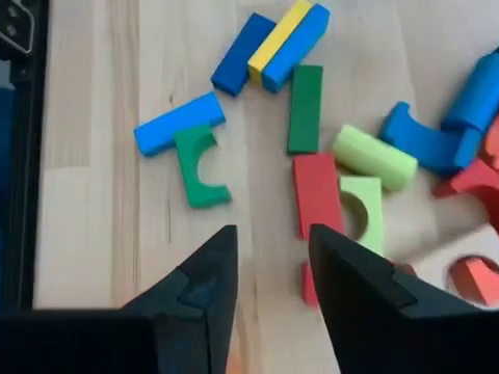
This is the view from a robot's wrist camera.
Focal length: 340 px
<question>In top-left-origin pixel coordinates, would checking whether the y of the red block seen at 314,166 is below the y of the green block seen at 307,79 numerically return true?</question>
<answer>no</answer>
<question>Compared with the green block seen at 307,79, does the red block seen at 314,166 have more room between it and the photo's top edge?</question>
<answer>yes</answer>
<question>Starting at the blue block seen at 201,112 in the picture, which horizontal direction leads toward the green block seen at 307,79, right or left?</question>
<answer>right</answer>
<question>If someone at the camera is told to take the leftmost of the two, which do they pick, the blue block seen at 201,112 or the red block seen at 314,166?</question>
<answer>the blue block</answer>
